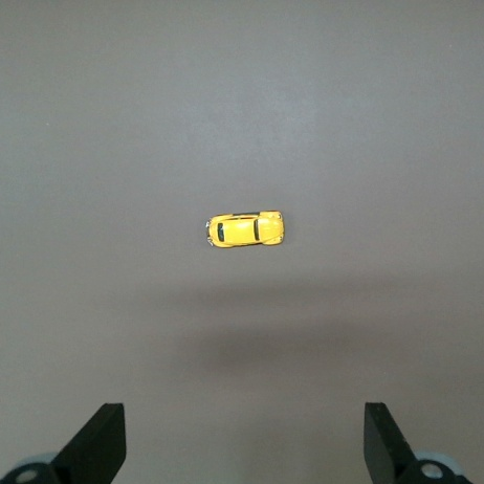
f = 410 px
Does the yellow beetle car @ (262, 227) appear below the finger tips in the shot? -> No
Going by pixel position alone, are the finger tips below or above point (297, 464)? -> Above
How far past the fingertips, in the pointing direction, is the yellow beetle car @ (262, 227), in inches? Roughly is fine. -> 16
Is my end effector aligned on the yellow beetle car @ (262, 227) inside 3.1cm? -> No
